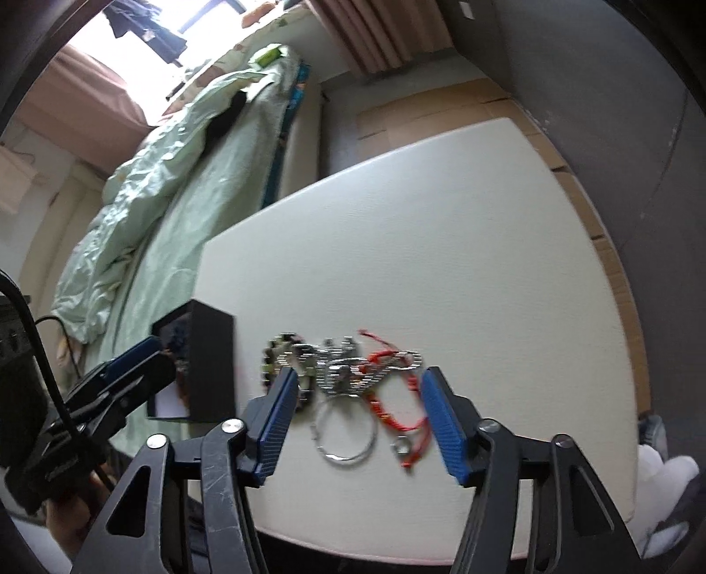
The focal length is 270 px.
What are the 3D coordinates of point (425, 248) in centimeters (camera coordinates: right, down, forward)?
(5.2, -4.2, 20.0)

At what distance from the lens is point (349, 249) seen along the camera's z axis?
0.768ft

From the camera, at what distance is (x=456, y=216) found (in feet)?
0.643

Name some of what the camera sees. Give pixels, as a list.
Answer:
- thin silver ring (347, 435)
- silver chain (349, 371)
- red cord bracelet (397, 411)

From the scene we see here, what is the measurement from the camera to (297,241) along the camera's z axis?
26.9cm

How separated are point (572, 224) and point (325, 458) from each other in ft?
0.834

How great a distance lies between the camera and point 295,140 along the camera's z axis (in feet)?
2.461

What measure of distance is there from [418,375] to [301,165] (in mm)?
777

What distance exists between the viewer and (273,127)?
642mm

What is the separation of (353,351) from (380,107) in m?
1.266

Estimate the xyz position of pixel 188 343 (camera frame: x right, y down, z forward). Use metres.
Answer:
(-0.151, 0.035, 0.209)

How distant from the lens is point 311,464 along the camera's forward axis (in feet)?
0.600

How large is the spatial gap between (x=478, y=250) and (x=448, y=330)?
0.204 ft

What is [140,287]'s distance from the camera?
19.04 inches

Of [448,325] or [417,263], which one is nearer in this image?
[448,325]

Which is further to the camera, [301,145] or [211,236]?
[301,145]

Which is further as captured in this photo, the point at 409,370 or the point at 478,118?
the point at 478,118

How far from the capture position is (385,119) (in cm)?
97.5
